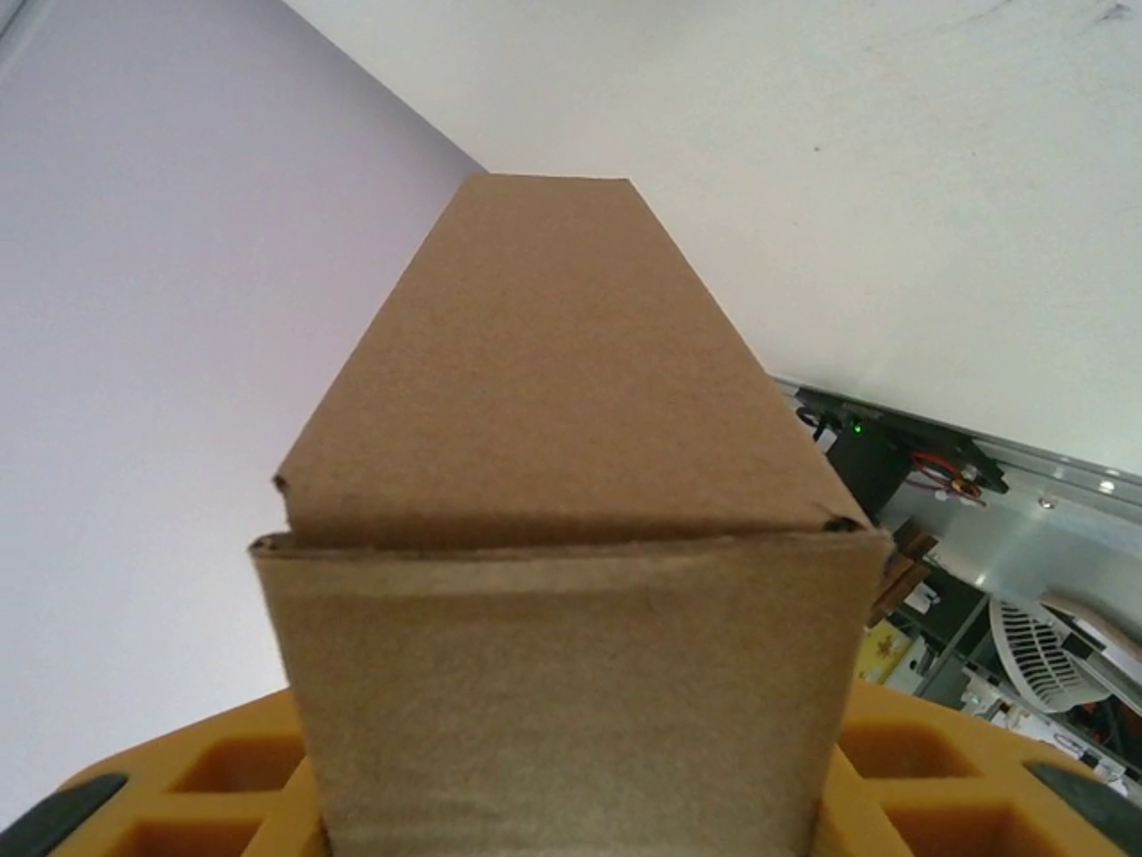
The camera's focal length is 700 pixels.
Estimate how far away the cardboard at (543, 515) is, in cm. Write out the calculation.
Real size ≈ 4.1 cm
Opposite edges: (289, 516), (860, 514)
Apparent size = √((860 - 289)² + (516 - 514)²) = 571 px
Distance from the camera = focal length · real size / apparent size = 700 · 4.1 / 571 = 5.0 cm
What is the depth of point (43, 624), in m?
0.637
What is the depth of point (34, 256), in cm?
60.2
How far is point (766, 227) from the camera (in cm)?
38.1
